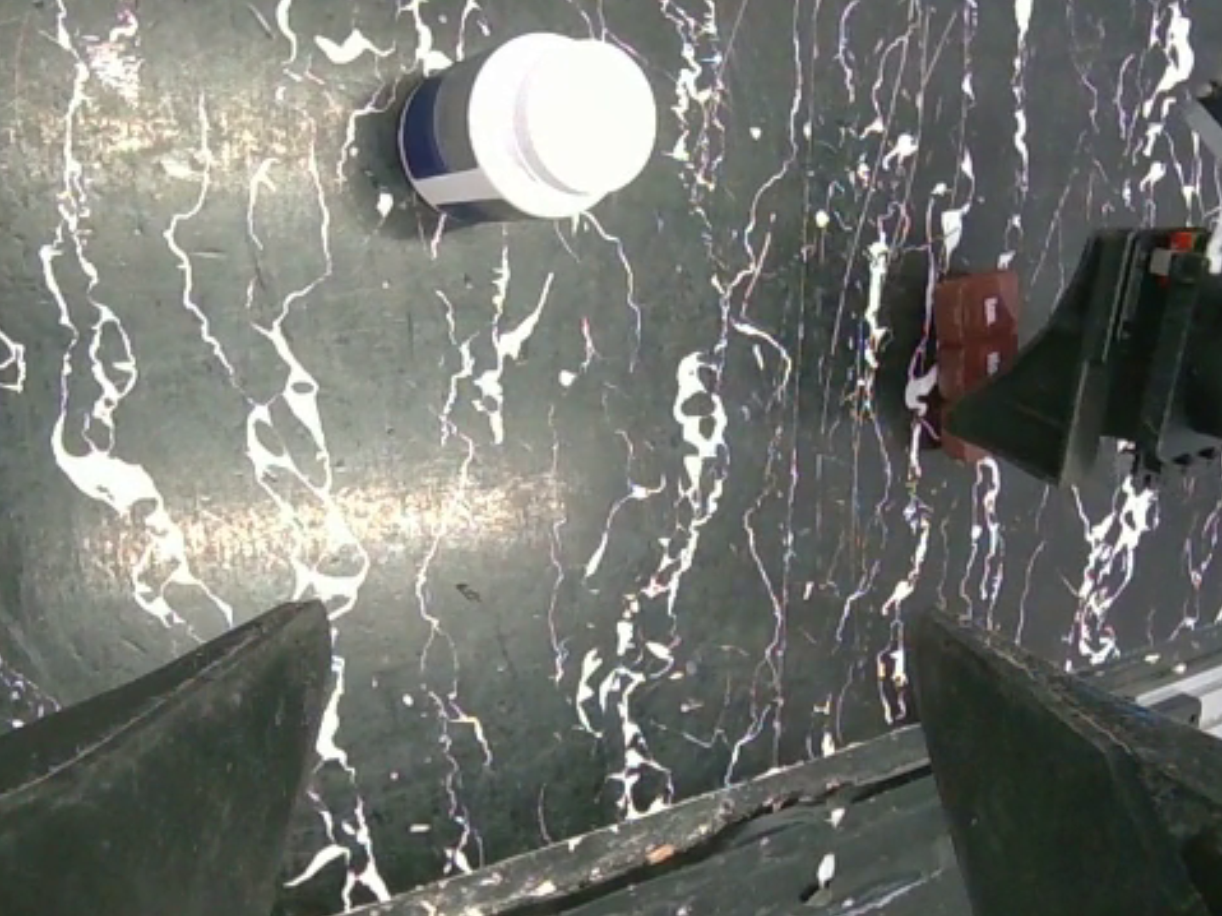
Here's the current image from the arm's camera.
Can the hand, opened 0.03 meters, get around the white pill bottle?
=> no
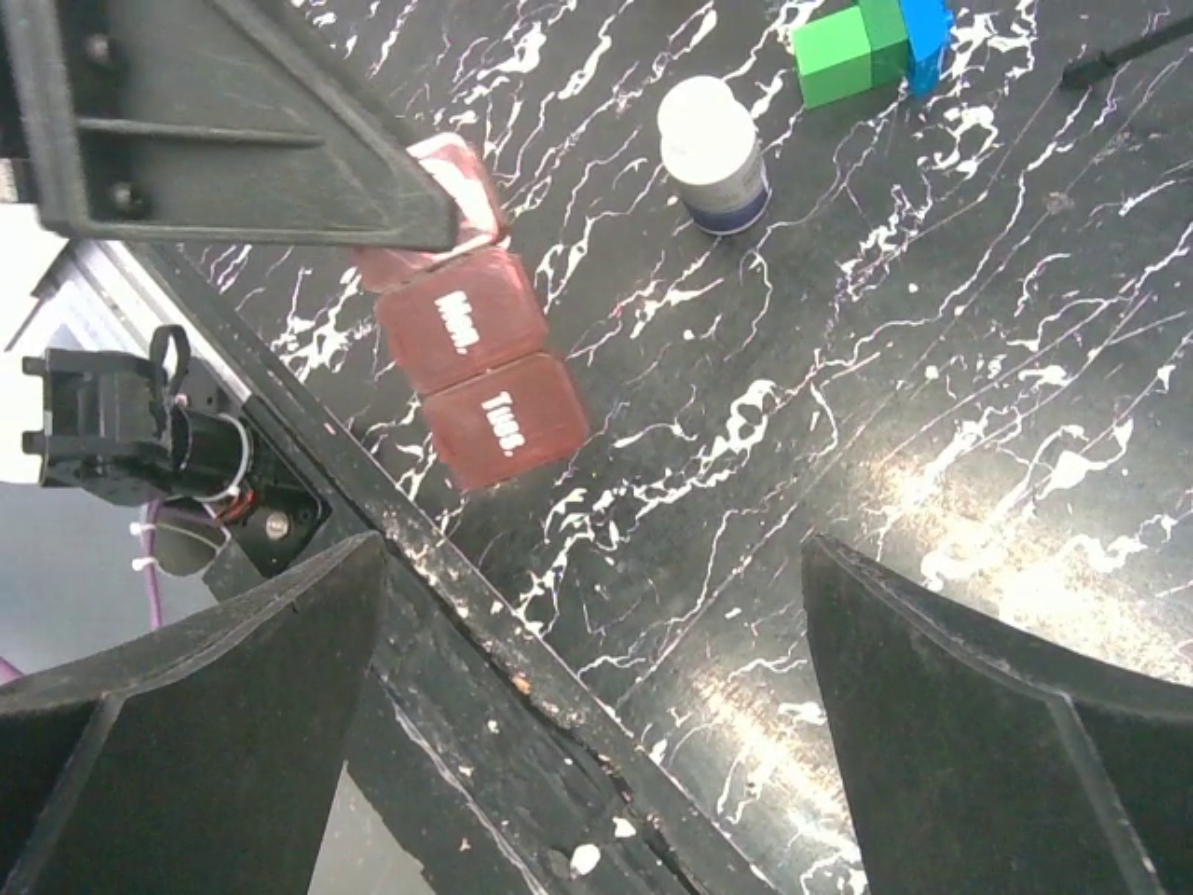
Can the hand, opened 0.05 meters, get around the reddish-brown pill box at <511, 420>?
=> yes
